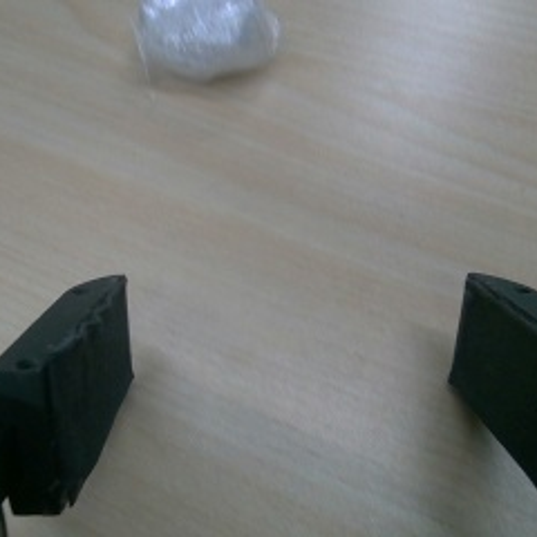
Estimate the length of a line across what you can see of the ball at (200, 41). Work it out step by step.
Actual size ~ 4.7 cm
Endpoints: (137, 41), (278, 41)
Apparent size = 278 - 137 = 141 px
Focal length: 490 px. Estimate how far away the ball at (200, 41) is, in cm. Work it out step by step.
Depth = focal length * actual size / apparent size = 490 * 4.7 / 141 = 16.3 cm
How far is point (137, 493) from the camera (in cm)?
9.9
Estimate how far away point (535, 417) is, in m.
0.070
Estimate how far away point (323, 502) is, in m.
0.098
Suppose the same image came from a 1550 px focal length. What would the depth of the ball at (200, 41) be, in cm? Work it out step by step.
Depth = focal length * actual size / apparent size = 1550 * 4.7 / 141 = 51.7 cm
